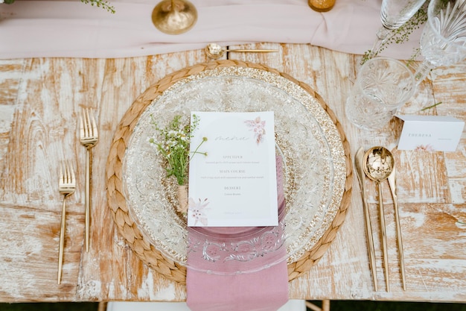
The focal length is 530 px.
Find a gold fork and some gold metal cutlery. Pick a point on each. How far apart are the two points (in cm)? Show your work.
Gold fork: at (88, 144), depth ≈ 80.4 cm
Gold metal cutlery: at (380, 173), depth ≈ 79.3 cm
Difference in the image plane ≈ 44.0 cm
Depth difference = 80.4 - 79.3 = 1.1 cm
Total distance = √(difference in the image plane² + depth difference²) = √(44.0² + 1.1²) = 44.0 cm
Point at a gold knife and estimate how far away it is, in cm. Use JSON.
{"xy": [366, 211], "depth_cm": 77.6}
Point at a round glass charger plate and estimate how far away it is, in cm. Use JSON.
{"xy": [294, 147], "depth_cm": 78.8}
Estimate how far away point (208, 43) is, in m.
0.873
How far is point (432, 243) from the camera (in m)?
0.771
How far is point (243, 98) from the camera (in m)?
0.813
